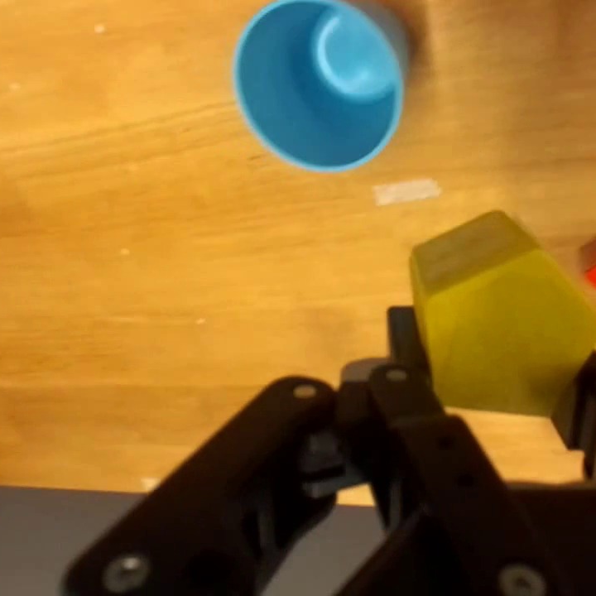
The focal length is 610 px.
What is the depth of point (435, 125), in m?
0.35
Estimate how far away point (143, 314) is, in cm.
49.4
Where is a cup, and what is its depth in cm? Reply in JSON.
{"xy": [323, 48], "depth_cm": 33.9}
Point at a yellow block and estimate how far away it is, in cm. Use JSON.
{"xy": [510, 324], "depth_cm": 13.6}
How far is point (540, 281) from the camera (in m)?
0.13
